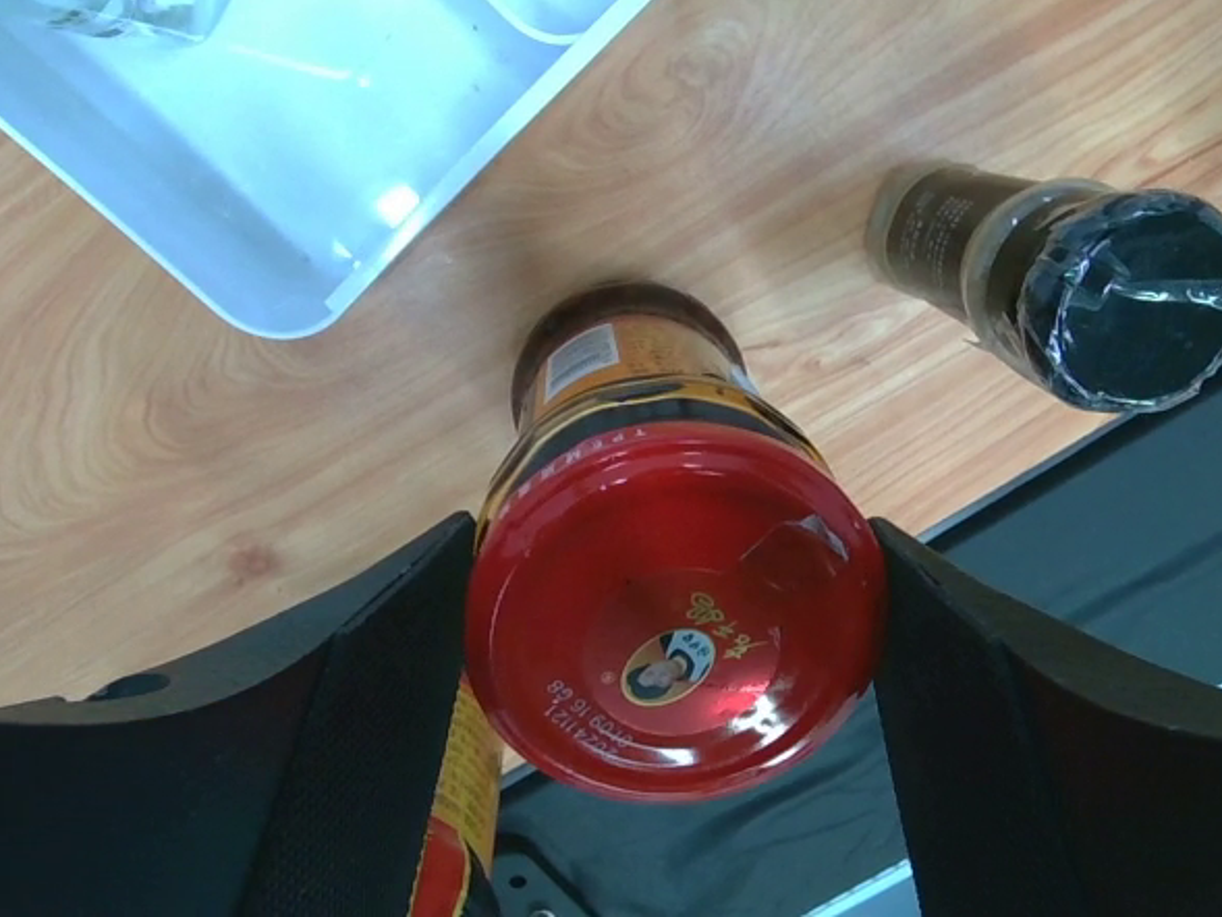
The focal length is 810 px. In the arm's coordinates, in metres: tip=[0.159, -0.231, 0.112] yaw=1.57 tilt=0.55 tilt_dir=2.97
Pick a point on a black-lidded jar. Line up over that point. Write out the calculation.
Black-lidded jar: pixel (1113, 295)
Where the gripper would land: (667, 536)
Gap right in the image ~ 0.078 m
Gap up in the image ~ 0.044 m
Image right, in the arm's axes = (cos(yaw), sin(yaw)) = (cos(1.57), sin(1.57)) = (0.001, 1.000)
Image up, in the arm's axes = (-sin(yaw), cos(yaw)) = (-1.000, 0.001)
Move = gap right * image right + gap up * image up = 0.078 * (0.001, 1.000) + 0.044 * (-1.000, 0.001) = (-0.044, 0.078) m
Target = tip + move = (0.159, -0.231) + (-0.044, 0.078) = (0.115, -0.153) m
Distance to move = sqrt((-0.044)**2 + 0.078**2) = 0.090 m
Lined up before the move (within 0.02 m)? 0.090 >= 0.02, so no
